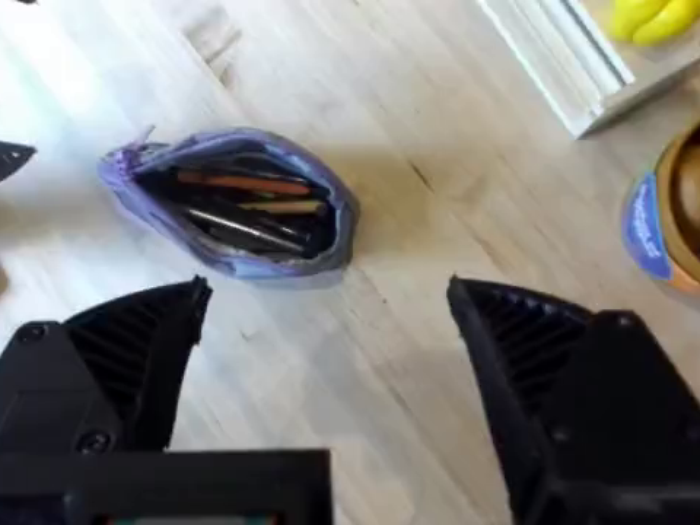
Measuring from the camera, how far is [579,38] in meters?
0.43

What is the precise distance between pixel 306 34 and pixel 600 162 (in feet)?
0.94

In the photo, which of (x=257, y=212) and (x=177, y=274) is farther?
(x=177, y=274)

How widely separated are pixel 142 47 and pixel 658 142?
1.573 ft

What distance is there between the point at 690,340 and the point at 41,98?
62.6 centimetres

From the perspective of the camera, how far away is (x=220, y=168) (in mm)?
444

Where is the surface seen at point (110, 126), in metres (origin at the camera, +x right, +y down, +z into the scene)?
(-0.232, -0.132, 0.505)

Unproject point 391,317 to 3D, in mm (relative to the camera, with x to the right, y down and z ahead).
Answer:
(35, 47, 464)

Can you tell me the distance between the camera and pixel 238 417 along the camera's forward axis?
46.5 centimetres

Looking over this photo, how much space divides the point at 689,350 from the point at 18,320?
0.59 meters

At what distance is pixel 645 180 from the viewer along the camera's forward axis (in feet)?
1.32

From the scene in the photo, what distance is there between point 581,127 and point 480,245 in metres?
0.13

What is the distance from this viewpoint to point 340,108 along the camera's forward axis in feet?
1.60

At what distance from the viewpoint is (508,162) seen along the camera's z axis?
47.1 centimetres

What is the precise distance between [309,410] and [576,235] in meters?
0.27

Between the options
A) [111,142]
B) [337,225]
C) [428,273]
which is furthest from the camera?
[111,142]

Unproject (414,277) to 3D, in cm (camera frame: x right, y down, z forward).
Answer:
(5.6, 1.3, 46.6)

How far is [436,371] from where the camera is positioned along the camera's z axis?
17.92 inches

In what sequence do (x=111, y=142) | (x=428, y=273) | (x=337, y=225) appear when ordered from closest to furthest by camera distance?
1. (x=337, y=225)
2. (x=428, y=273)
3. (x=111, y=142)

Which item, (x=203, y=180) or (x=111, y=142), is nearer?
(x=203, y=180)

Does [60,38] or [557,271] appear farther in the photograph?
[60,38]

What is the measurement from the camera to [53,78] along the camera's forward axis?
51.5 centimetres

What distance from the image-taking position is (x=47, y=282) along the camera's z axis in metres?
0.49
